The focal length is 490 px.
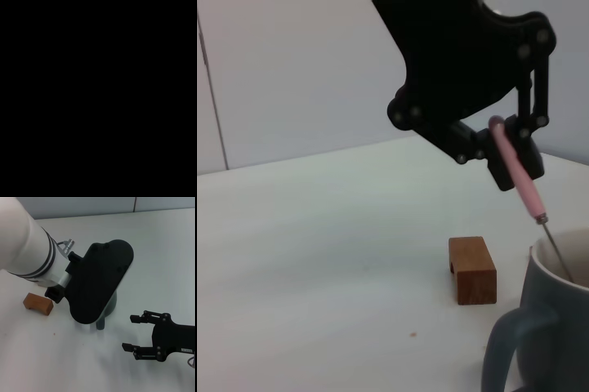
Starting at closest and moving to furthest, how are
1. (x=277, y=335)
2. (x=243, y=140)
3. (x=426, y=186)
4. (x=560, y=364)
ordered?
(x=560, y=364), (x=277, y=335), (x=426, y=186), (x=243, y=140)

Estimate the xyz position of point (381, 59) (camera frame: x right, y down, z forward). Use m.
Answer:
(-0.020, -0.226, 0.821)

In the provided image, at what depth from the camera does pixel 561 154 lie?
72.3 centimetres

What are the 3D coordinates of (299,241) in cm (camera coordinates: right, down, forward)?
(-9.6, 4.6, 50.4)

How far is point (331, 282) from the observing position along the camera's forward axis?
0.421 meters

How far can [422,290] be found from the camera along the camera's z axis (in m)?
0.401

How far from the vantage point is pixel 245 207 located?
0.607 m

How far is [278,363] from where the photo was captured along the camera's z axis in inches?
12.78

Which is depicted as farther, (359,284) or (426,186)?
(426,186)

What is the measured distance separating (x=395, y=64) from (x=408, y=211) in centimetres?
36.3

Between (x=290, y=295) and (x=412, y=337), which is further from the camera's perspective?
(x=290, y=295)

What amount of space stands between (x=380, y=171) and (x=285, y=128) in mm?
183

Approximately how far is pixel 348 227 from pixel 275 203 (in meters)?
0.133

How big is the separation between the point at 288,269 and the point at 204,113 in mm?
379

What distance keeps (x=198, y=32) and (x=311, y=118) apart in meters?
0.204

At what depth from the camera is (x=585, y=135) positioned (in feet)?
2.212

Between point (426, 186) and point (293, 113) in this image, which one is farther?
point (293, 113)

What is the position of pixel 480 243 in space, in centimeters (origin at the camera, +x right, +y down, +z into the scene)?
(7.1, 3.9, 40.7)

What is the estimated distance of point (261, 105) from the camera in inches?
29.74

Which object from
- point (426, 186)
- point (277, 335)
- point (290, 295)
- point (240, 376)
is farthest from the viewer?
point (426, 186)

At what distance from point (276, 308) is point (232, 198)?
0.291 meters

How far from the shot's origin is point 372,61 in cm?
81.5

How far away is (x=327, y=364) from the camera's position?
32.1 centimetres
